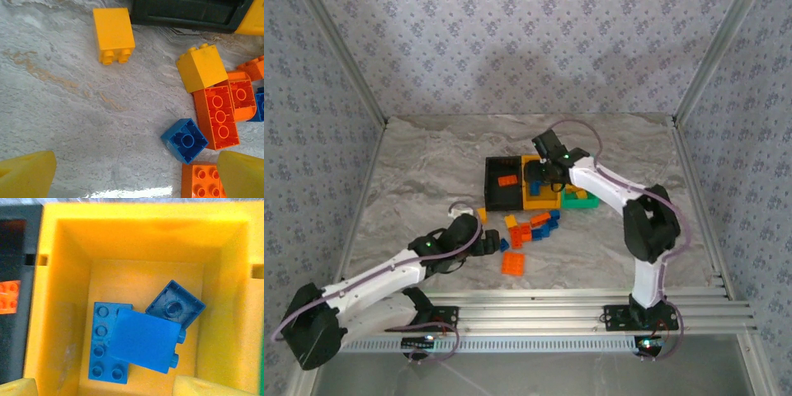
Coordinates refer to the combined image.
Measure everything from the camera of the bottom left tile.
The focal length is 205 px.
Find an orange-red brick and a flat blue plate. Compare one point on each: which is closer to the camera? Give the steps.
Orange-red brick: pixel (6, 296), depth ≈ 19.9 cm
Flat blue plate: pixel (101, 350), depth ≈ 16.4 cm
Depths: 16.4 < 19.9
Answer: flat blue plate
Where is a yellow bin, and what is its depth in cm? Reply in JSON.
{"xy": [60, 288], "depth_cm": 13.2}
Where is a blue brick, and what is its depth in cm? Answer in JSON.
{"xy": [147, 340], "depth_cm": 13.1}
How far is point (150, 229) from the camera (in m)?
0.123
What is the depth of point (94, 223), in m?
0.123
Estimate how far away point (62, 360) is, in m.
0.145
